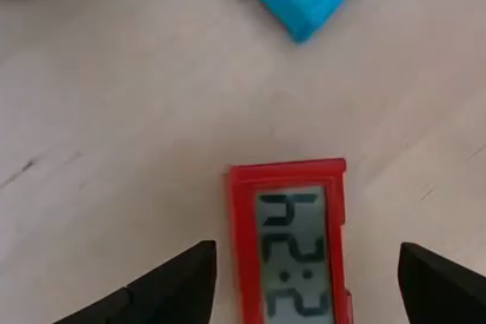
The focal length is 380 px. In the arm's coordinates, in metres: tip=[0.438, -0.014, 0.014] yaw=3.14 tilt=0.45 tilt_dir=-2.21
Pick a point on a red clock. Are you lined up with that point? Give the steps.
Red clock: pixel (294, 268)
Going straight down, the gripper lands at: (298, 254)
Offset right in the picture ≈ -0.001 m
Offset up in the picture ≈ -0.004 m
Picture right, in the arm's axes = (cos(yaw), sin(yaw)) = (cos(3.14), sin(3.14)) = (-1.000, 0.002)
Picture up, in the arm's axes = (-sin(yaw), cos(yaw)) = (-0.002, -1.000)
Move = offset right × picture right + offset up × picture up = -0.001 × (-1.000, 0.002) + (-0.004) × (-0.002, -1.000) = (0.001, 0.004) m
New position = tip + move = (0.438, -0.014) + (0.001, 0.004) = (0.439, -0.010) m
Distance to move = √(0.001² + 0.004²) = 0.004 m
Lined up (within 0.02 m)? 0.004 < 0.02, so yes
